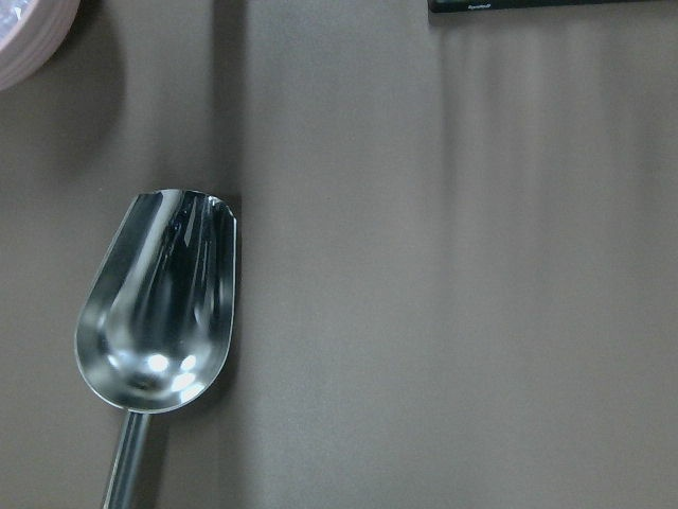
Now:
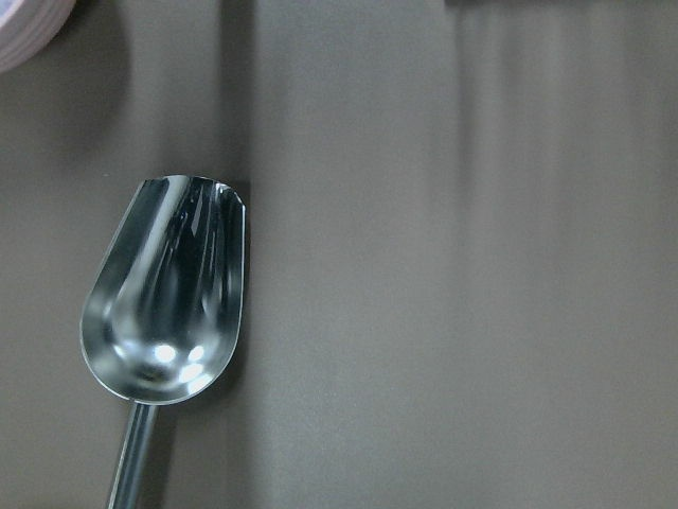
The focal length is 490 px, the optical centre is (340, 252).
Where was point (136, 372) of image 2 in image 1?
[129, 381]
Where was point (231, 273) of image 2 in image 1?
[223, 284]
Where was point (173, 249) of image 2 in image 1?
[166, 261]
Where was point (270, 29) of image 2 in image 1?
[261, 48]
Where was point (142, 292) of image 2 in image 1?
[136, 302]
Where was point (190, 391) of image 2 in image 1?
[182, 400]
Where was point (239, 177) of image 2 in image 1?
[231, 191]
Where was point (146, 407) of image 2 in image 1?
[139, 416]
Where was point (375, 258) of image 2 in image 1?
[363, 268]
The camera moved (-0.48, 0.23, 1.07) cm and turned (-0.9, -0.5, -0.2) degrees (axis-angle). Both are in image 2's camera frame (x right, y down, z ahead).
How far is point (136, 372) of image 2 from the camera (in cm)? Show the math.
Same point in image 1: (129, 381)
Lens distortion: small
With the camera's turn undone = (129, 381) rotated by (0.9, 0.5, 0.2) degrees = (134, 372)
Parallax in x = 134 - 136 = -2 px, too small to triangulate
Depth by eye ≈ 31.4 cm
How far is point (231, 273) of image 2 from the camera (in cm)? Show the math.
Same point in image 1: (223, 284)
Lens distortion: small
With the camera's turn undone = (223, 284) rotated by (0.9, 0.5, 0.2) degrees = (228, 276)
Parallax in x = 228 - 231 = -3 px, too small to triangulate
Depth by eye ≈ 32.7 cm
